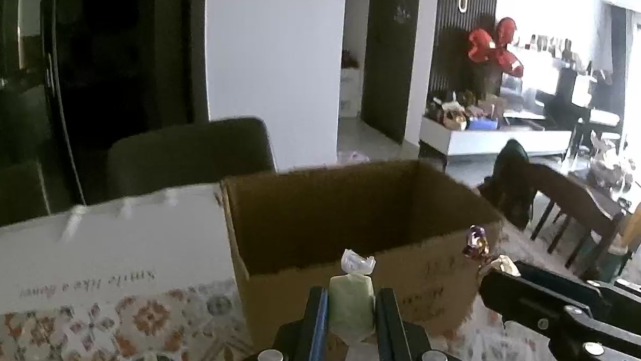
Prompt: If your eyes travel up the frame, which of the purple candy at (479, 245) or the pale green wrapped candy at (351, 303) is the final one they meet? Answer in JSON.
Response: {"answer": "the purple candy"}

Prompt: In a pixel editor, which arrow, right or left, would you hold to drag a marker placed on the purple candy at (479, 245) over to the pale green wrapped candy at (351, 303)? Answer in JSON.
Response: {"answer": "left"}

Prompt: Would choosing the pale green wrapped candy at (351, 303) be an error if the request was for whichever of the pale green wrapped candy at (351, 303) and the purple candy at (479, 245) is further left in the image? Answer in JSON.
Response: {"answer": "no"}

